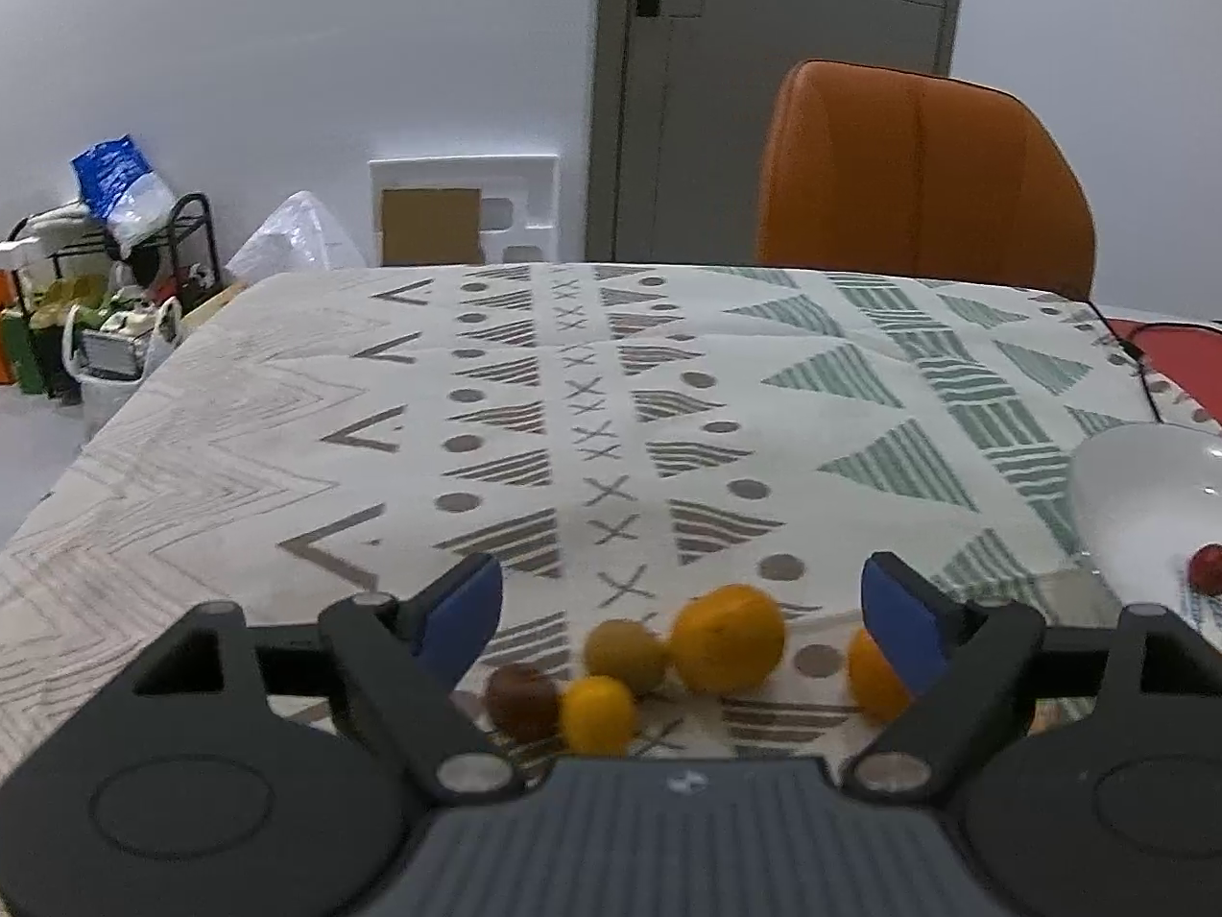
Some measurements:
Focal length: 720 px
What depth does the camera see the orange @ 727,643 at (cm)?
21.1 centimeters
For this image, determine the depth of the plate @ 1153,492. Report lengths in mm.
309 millimeters
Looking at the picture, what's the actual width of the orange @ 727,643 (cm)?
3.7 centimeters
